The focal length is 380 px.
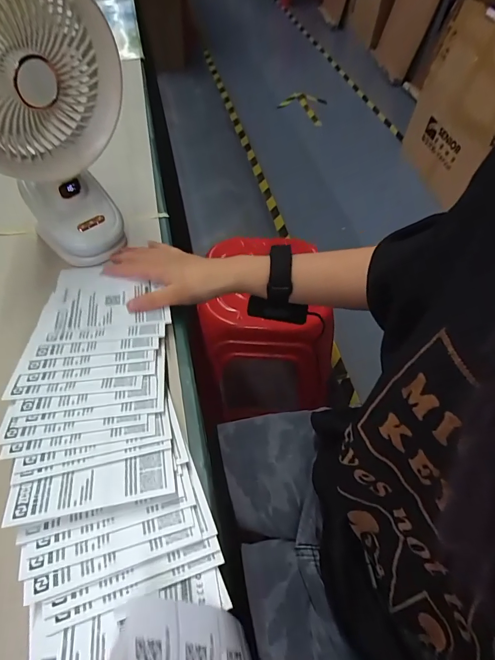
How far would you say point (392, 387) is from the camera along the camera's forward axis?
228 millimetres

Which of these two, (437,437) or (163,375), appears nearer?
(437,437)

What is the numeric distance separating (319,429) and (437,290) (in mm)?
240

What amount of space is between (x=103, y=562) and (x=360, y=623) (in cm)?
23.7

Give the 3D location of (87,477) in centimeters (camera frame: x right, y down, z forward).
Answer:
(-11.9, 11.0, 26.1)

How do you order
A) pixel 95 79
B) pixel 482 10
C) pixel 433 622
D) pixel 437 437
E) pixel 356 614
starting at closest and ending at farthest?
pixel 437 437 < pixel 433 622 < pixel 356 614 < pixel 95 79 < pixel 482 10

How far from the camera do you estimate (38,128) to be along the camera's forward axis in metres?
0.390

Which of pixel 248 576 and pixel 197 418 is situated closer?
pixel 197 418

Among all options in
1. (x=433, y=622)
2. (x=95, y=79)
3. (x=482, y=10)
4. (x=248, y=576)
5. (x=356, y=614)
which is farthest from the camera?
(x=482, y=10)

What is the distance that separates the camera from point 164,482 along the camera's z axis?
0.258 m

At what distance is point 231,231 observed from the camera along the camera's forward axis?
1785mm

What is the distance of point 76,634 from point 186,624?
7.6cm

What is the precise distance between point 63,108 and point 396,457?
0.440m

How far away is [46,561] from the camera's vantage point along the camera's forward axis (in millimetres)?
231

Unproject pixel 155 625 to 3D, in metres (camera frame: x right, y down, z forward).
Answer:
(-0.050, 0.161, 0.187)

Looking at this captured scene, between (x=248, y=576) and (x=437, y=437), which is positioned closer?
(x=437, y=437)

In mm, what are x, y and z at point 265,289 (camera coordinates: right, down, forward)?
(17, -41, 407)

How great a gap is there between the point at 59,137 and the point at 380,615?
1.819 feet

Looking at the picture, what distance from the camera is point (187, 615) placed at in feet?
0.669

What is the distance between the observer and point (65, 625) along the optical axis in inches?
8.41

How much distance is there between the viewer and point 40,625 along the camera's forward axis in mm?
213

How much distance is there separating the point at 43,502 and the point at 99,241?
29.7 centimetres

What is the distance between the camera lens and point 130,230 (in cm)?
78.3
